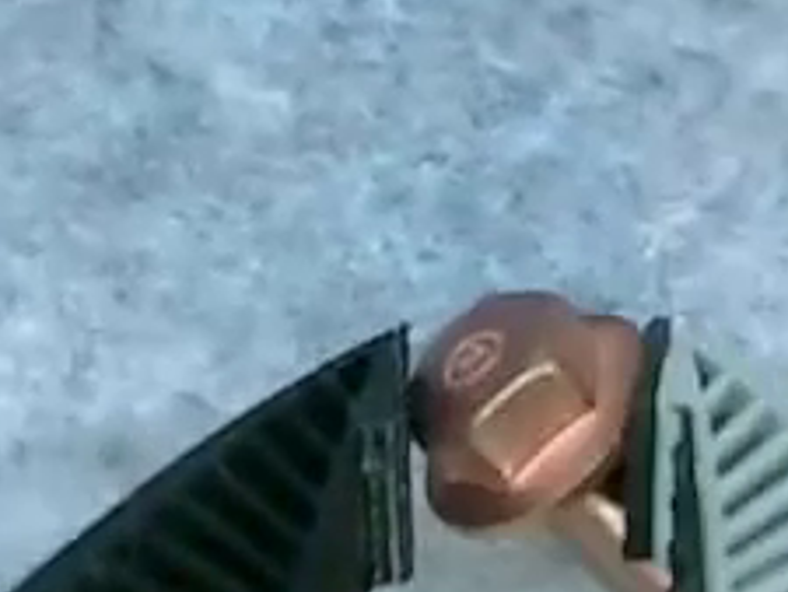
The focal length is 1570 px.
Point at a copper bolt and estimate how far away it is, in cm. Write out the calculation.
Location: (530, 408)
Edge pixels: (428, 482), (616, 463)
Apparent size = sqrt((616 - 428)**2 + (482 - 463)**2) = 189 px
Physical size ~ 1.4 cm
Distance from the camera = focal length * physical size / apparent size = 1570 * 1.4 / 189 = 11.6 cm
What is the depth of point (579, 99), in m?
0.117
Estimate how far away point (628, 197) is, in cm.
12.1
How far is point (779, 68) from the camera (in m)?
0.116
